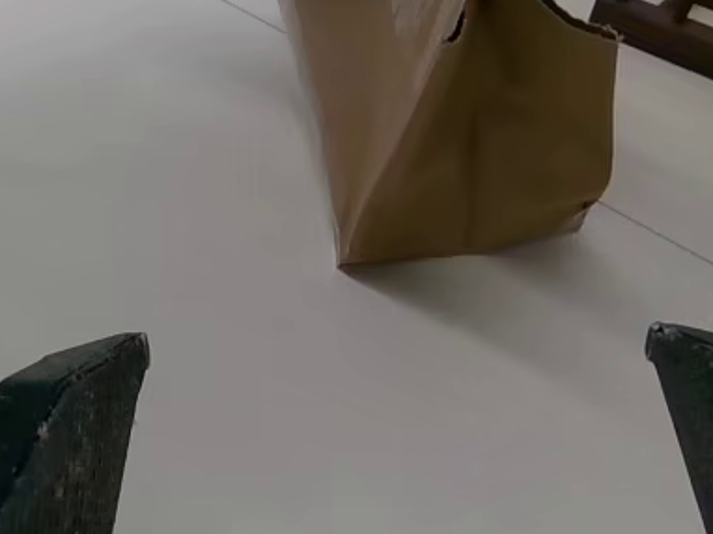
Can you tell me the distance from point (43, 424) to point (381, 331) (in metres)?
0.195

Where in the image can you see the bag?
(463,84)

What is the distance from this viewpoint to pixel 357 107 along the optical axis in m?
0.247

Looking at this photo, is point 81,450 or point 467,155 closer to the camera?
point 81,450

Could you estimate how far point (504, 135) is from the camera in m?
0.245

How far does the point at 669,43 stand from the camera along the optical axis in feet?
1.455

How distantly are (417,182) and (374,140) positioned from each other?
0.065 ft

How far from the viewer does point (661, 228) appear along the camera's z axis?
32.5 cm

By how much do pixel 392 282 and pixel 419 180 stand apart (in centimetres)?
4.6

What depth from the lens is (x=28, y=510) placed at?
0.064m

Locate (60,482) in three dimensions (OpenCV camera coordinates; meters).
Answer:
(-0.030, 0.022, 0.071)

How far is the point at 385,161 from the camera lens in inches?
9.50

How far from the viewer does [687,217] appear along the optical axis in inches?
13.14

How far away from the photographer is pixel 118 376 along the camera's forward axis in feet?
0.304

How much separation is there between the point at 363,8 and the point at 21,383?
0.191 m

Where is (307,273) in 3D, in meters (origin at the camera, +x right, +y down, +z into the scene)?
(-0.019, 0.003, 0.275)

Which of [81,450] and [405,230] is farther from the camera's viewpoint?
[405,230]
